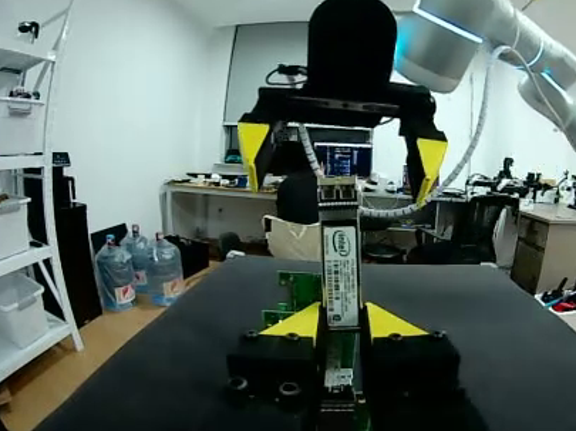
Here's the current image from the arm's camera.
* **point column 118, row 204 vs point column 504, row 206 farther:** point column 118, row 204
* **est. distance point column 162, row 103 to the optical module at column 342, row 269 (m):** 2.97
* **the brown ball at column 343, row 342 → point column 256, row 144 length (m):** not found
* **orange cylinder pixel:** no orange cylinder in view
